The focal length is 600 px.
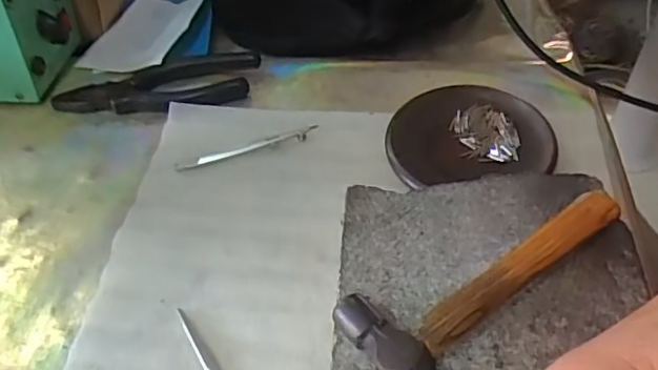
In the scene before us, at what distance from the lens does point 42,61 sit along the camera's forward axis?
50.0cm

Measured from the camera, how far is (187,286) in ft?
1.21

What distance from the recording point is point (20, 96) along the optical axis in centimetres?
50.3

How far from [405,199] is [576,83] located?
223 mm

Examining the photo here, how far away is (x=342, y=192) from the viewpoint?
0.41 meters

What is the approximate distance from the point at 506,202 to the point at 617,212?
5.6 cm

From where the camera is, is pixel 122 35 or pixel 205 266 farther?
pixel 122 35

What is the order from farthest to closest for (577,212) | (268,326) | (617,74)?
(617,74) > (268,326) > (577,212)

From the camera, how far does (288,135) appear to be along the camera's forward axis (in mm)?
453

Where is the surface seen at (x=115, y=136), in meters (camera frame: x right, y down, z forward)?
(-0.168, -0.038, 0.471)

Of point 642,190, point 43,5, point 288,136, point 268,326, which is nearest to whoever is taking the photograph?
point 268,326

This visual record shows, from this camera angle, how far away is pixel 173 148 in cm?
45.1

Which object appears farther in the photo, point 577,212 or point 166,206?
point 166,206

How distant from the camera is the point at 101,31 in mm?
565

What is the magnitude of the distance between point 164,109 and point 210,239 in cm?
14.4

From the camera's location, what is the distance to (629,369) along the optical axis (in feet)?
0.60

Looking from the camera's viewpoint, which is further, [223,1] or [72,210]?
[223,1]

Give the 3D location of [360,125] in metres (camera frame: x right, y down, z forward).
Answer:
(0.024, -0.045, 0.458)

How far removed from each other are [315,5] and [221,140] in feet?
0.51

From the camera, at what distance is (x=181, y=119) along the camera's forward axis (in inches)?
18.48

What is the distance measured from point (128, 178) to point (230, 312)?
0.14 meters

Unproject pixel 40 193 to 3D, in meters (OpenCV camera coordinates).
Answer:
(-0.211, 0.007, 0.439)

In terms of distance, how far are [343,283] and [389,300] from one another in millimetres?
25
